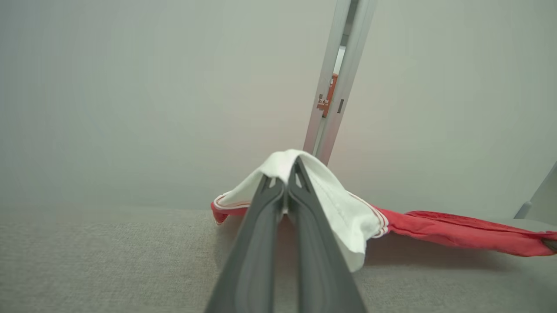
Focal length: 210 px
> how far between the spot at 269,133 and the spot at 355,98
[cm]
about 22.9cm
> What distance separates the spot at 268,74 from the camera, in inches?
about 18.8in
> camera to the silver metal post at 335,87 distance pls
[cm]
about 50.8cm
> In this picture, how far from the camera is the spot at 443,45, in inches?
about 19.4in
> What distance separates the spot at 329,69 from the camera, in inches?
about 19.3in
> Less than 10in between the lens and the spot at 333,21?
nope
